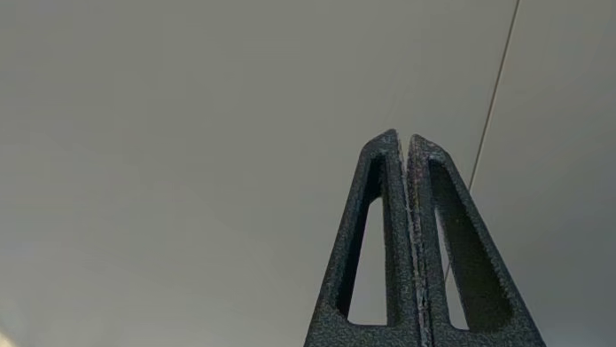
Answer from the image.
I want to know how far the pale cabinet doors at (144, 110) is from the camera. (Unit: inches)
13.2 in

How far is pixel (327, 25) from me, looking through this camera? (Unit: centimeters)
26.2 cm

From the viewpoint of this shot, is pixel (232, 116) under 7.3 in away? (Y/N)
N

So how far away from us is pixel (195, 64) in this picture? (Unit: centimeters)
30.0 cm

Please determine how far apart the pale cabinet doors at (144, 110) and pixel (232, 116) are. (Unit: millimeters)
54 mm

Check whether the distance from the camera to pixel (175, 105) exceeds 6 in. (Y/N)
Y

